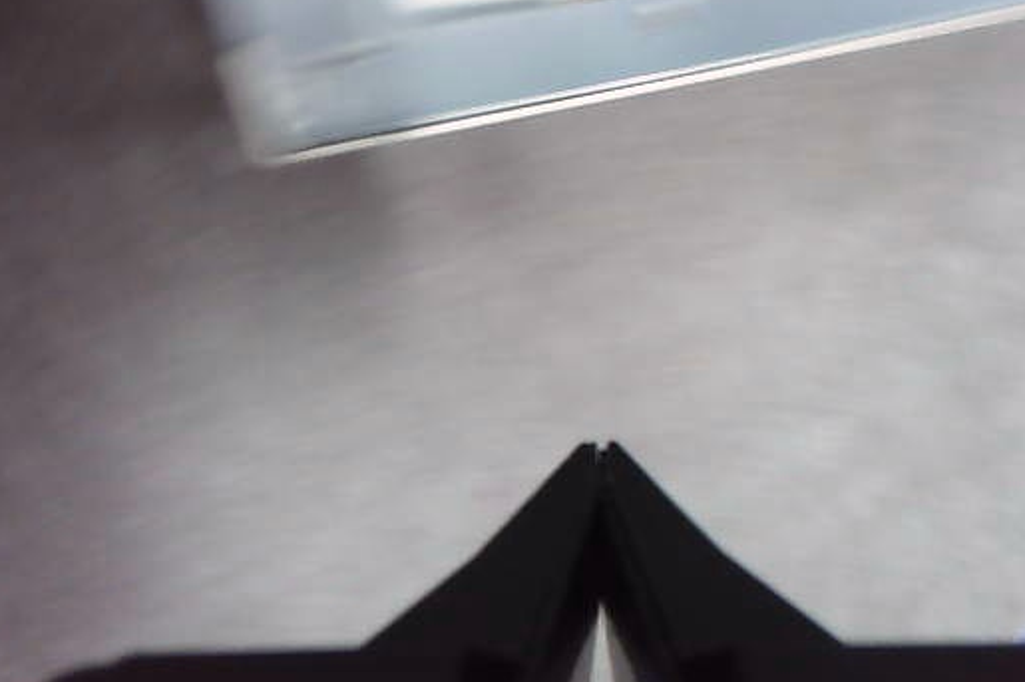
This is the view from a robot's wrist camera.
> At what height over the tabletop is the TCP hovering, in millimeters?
94 millimeters
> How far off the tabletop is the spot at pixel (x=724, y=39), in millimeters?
44 millimeters
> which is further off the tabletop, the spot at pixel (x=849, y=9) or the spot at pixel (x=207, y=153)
the spot at pixel (x=849, y=9)
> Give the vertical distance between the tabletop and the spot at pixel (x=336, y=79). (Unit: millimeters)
42 millimeters
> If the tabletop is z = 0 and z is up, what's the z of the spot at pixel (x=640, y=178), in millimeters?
0 millimeters
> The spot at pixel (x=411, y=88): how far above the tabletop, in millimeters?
46 millimeters
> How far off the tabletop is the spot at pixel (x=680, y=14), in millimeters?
42 millimeters
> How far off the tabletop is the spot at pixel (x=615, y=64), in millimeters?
44 millimeters
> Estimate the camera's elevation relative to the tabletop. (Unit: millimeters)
196 millimeters
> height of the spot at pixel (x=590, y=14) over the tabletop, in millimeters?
41 millimeters
